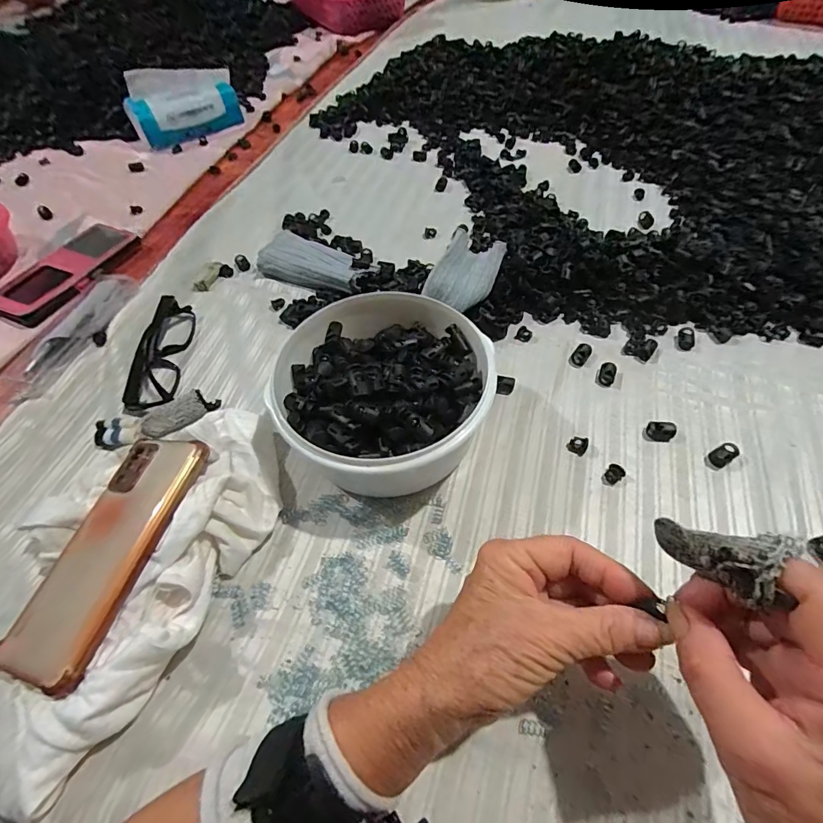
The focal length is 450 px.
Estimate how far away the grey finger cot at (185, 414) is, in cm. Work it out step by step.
Edge pixels: (143, 436), (220, 399)
Physical size ~ 7.3 cm
Size in the image = sqrt((220 - 143)**2 + (436 - 399)**2) = 85 px
Depth = focal length * physical size / size in the image = 450 * 7.3 / 85 = 38.6 cm
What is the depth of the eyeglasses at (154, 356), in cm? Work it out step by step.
Edge pixels: (174, 297), (137, 416)
Physical size ~ 11.9 cm
Size in the image = sqrt((174 - 137)**2 + (416 - 297)**2) = 125 px
Depth = focal length * physical size / size in the image = 450 * 11.9 / 125 = 42.8 cm
